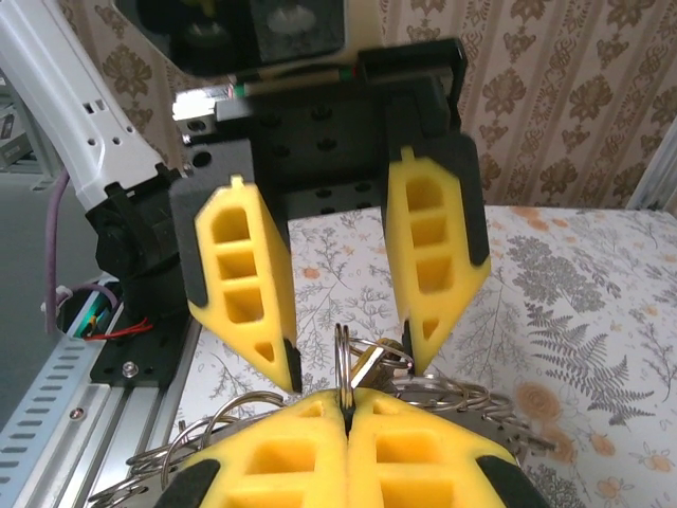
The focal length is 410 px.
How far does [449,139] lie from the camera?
0.121 m

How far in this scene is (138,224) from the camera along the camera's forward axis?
0.333 meters

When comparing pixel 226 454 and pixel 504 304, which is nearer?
pixel 226 454

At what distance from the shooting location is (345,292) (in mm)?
480

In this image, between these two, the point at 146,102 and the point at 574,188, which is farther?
the point at 574,188

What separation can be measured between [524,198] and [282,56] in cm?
73.4

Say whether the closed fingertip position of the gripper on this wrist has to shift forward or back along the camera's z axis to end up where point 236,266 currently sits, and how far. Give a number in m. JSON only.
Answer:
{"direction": "forward", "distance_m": 0.031}

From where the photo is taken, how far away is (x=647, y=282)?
20.82 inches

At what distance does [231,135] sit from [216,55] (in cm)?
2.6

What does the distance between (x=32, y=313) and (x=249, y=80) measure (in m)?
0.431

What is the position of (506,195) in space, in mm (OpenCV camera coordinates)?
(300, -106, 750)

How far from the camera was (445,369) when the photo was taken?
0.399 metres

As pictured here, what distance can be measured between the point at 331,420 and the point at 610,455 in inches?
14.73

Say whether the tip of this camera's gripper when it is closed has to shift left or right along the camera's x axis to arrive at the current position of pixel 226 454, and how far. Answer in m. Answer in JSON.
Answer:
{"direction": "left", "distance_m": 0.019}

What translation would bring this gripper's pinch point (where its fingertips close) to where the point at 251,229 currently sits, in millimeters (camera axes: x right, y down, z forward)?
(-27, -43, 27)

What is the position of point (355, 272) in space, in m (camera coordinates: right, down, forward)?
(0.018, 0.023, 0.510)

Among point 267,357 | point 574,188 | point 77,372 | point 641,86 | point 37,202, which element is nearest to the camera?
point 267,357

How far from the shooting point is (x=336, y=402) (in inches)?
3.24

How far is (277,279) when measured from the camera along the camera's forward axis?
12.6 cm

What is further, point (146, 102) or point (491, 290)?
point (146, 102)

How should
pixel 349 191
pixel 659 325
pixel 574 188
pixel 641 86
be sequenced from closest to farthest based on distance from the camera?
pixel 349 191 < pixel 659 325 < pixel 641 86 < pixel 574 188

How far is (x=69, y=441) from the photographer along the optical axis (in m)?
0.322

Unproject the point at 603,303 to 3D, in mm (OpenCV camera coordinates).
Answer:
(314, 59, 491)

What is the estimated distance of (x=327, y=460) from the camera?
62mm

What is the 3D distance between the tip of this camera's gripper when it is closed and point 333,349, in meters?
0.325

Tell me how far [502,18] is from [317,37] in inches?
23.47
